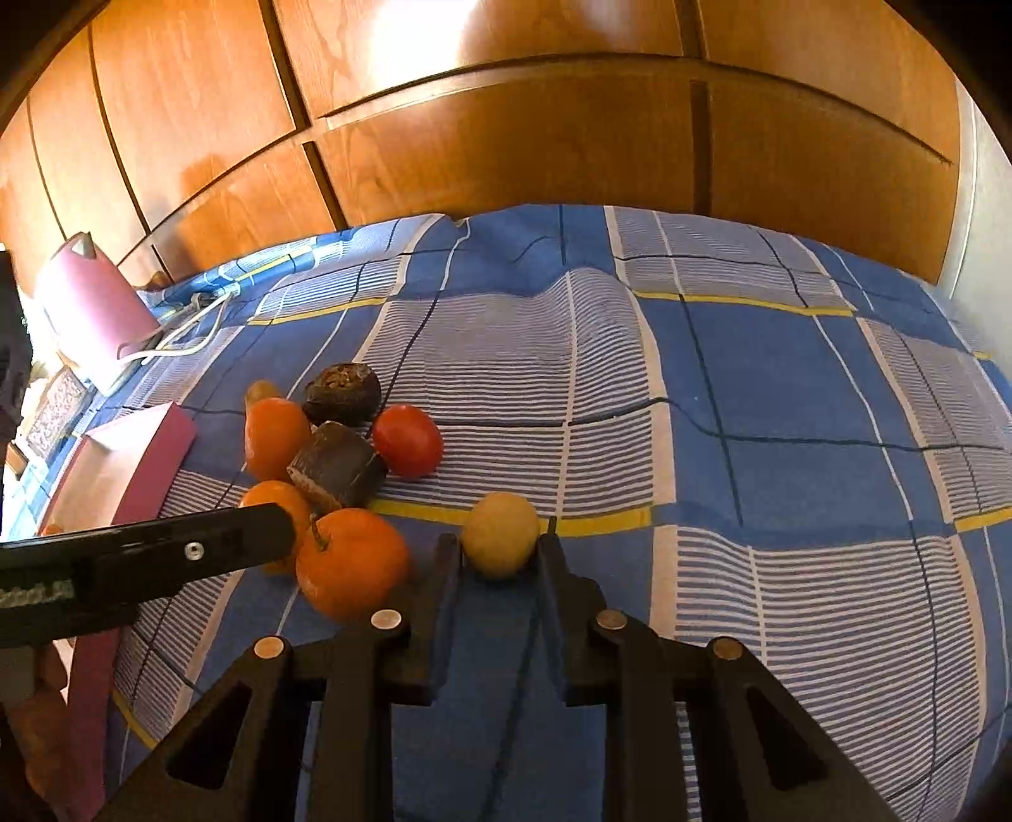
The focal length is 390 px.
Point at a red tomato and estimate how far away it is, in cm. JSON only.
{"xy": [405, 435], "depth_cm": 14.4}
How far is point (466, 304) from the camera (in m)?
0.233
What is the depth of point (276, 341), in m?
0.266
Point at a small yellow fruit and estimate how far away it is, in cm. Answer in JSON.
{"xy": [500, 529], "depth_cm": 11.1}
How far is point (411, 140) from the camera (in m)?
0.285
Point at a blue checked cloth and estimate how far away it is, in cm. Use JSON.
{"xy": [757, 429], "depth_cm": 13.9}
